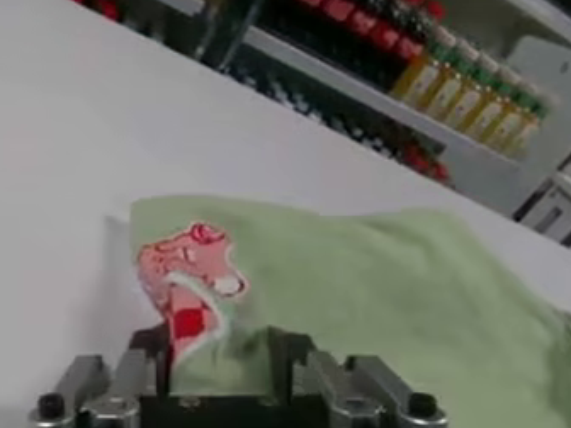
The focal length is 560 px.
what's the real distance the point at (444, 148) to the point at (427, 201)
A rough figure will do.
Answer: 4 feet
Let me know the depth of the point at (432, 60). A rough figure will do.
Answer: Depth: 5 feet.
What is the distance between the point at (459, 197) and the point at (401, 4), measured point to point? A rough figure will do.
Answer: Just about 3 feet.
What's the camera depth reading for the point at (440, 77)? A rough figure will do.
Answer: Roughly 5 feet.
Tell me the distance from the viewpoint to the point at (459, 197). A rough figure will do.
Answer: Roughly 2 feet.
Tell me if the point at (427, 201) is nearer to the camera than 4 feet.
Answer: yes
closer to camera: the point at (444, 148) or the point at (345, 184)?
Answer: The point at (345, 184) is closest.
